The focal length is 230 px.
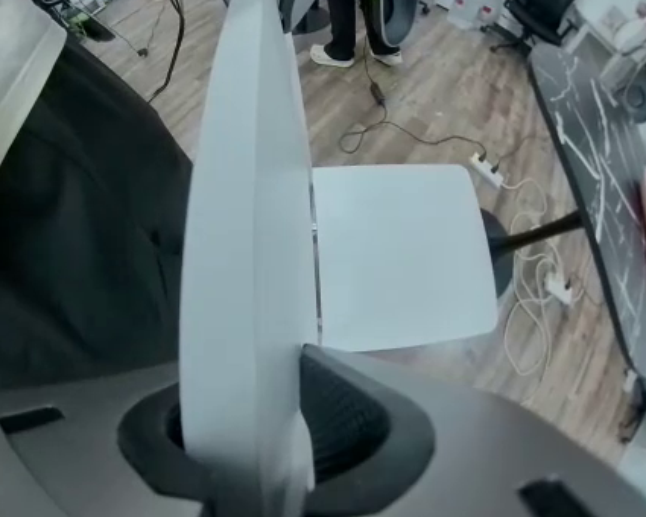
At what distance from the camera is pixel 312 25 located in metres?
1.145

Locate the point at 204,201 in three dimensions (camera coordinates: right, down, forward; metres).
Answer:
(-0.035, -0.017, 0.061)

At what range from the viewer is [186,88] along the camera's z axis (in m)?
1.008

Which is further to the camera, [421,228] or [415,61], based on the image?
[415,61]

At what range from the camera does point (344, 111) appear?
1.037 meters

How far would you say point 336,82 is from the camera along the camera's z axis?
1073 mm

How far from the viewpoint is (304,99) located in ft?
3.392

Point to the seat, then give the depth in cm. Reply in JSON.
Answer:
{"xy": [399, 256], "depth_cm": 46.1}

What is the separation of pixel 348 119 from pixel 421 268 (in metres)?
0.901

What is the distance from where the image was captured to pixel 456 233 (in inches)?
19.33

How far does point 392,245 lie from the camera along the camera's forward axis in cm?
46.4

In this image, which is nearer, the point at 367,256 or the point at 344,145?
the point at 367,256

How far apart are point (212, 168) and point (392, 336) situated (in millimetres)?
455

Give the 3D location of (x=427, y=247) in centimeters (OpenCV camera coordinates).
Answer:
(22.0, -2.1, 47.6)

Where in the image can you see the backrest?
[245,233]

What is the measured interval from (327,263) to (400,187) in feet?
0.790

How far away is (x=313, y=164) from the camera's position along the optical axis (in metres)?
0.971

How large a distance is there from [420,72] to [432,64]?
16.6 cm

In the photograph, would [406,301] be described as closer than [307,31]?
Yes
